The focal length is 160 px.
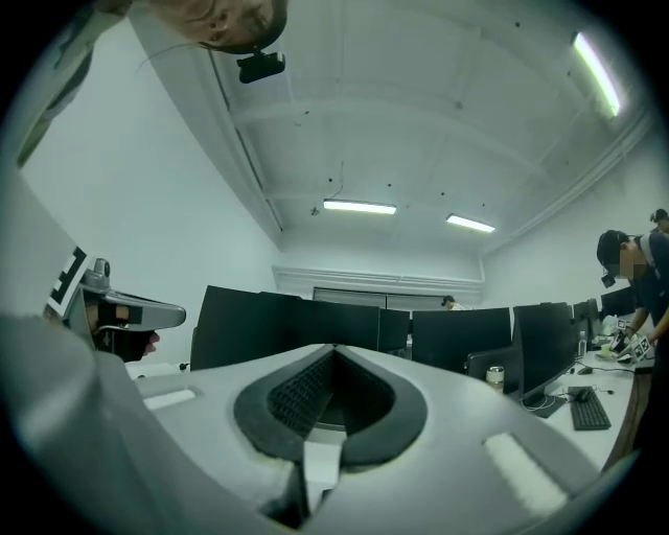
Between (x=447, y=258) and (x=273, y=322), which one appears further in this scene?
(x=447, y=258)

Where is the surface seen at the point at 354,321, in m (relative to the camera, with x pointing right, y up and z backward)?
(0.050, -0.133, -0.378)

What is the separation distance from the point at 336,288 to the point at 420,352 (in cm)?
311.1

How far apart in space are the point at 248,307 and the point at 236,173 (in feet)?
8.536

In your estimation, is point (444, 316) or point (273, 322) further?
point (444, 316)

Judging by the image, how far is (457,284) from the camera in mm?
3286

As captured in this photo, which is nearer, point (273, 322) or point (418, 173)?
point (273, 322)

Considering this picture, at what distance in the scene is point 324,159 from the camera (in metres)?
2.317

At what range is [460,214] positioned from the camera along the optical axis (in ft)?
9.608

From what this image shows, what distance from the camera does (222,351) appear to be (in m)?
0.358

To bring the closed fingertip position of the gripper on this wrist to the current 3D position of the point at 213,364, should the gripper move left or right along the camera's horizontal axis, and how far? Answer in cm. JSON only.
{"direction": "left", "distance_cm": 33.8}

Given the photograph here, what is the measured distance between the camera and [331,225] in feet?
12.621

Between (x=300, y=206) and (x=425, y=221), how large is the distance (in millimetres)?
2868

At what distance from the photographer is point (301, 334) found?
372mm

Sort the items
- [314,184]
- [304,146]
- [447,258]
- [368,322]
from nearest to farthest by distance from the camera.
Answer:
[368,322], [304,146], [314,184], [447,258]

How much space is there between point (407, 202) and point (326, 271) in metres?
2.175

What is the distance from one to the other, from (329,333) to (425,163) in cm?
297.5

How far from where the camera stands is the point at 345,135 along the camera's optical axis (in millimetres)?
1914

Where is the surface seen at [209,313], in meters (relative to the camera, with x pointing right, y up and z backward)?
(-0.381, -0.141, -0.399)

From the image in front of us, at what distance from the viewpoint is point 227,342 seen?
368mm

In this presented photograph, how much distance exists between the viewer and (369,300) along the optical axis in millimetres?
3772

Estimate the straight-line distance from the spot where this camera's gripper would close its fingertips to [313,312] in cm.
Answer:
29.5

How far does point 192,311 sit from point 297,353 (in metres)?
1.870

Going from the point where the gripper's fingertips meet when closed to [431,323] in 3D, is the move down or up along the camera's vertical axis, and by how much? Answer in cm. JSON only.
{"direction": "down", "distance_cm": 25.1}

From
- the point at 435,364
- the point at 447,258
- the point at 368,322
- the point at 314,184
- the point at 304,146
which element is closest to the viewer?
the point at 368,322

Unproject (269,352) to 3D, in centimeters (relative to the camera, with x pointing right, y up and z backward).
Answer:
(-16.6, -21.6, -35.7)

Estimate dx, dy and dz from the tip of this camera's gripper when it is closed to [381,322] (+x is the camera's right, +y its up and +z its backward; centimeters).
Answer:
(27.4, -26.2, -75.8)
